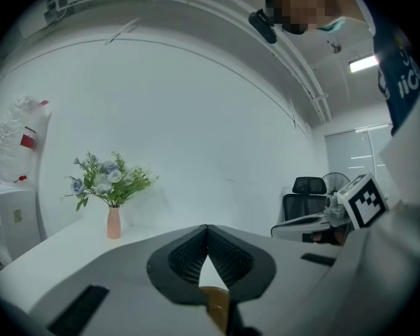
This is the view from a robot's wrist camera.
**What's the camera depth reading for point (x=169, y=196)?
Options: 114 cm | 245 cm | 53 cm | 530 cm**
53 cm

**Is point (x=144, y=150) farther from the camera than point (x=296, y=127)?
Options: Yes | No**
No

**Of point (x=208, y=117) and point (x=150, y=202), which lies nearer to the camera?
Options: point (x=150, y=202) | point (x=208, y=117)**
point (x=150, y=202)

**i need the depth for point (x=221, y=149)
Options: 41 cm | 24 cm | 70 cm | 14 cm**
70 cm

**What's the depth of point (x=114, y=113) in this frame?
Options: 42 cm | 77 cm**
42 cm

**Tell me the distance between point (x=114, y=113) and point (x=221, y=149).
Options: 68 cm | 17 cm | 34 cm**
68 cm

